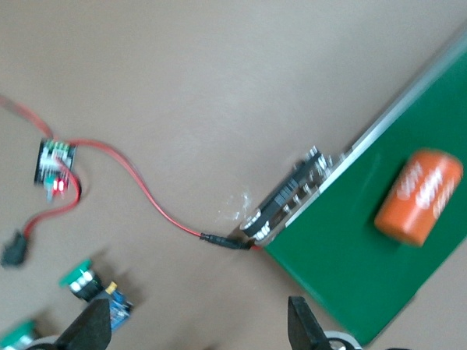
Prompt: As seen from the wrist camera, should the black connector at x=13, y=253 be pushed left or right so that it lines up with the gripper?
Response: right

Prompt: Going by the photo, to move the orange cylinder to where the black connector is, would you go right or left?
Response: left

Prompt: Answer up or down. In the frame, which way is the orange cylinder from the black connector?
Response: up

